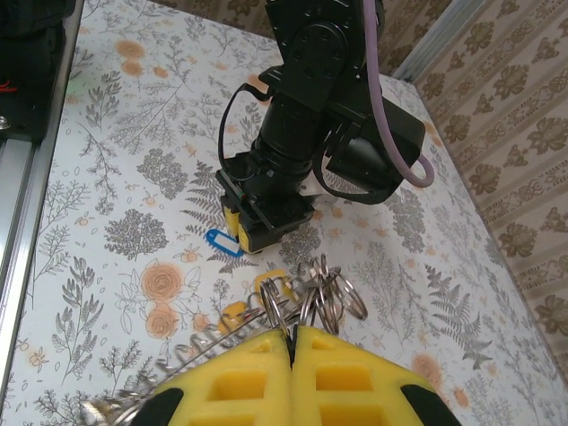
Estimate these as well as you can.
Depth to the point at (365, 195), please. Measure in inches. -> 11.6 in
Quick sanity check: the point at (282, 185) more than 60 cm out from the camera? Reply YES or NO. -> NO
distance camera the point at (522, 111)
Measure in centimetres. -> 65.9 cm
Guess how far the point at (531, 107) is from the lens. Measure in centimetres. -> 64.5 cm
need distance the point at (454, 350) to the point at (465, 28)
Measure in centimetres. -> 70.6 cm
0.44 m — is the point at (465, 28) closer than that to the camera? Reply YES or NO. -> NO
